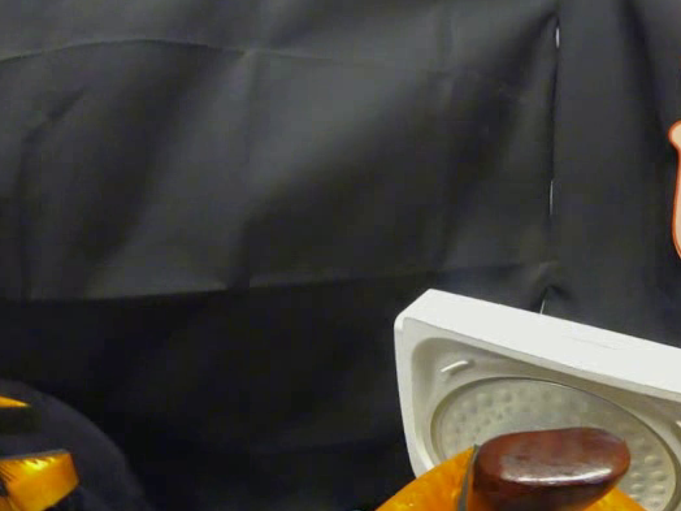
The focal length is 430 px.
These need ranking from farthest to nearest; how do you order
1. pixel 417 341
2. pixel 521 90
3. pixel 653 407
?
pixel 521 90 > pixel 417 341 > pixel 653 407

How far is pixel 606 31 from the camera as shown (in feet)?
2.098

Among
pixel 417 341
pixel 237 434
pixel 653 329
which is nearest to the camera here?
pixel 417 341

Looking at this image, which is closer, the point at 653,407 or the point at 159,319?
the point at 653,407

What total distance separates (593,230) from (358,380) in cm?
60.4

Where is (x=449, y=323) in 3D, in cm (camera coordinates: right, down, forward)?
(5.7, 4.1, 21.5)

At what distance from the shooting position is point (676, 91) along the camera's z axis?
492 mm

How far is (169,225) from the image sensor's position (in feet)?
2.161

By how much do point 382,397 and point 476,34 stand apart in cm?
93.1

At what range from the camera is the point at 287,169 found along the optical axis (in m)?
0.714

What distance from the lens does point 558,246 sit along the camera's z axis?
2.826 ft

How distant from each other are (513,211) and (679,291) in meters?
0.463

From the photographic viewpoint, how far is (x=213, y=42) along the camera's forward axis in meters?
0.623

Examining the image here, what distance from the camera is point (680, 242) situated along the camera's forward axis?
52.0cm

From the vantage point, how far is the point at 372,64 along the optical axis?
2.381 feet

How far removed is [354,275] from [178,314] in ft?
1.110

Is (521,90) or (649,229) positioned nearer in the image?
(649,229)

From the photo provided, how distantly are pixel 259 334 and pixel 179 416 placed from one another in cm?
23.3

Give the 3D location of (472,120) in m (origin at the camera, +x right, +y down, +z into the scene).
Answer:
(0.266, -0.335, 0.832)

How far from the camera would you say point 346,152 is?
74.1 centimetres

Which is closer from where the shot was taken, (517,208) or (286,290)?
(286,290)

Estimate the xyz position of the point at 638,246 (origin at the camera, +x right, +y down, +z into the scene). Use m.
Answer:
(0.536, -0.022, 0.621)

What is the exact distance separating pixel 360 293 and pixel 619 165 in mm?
580
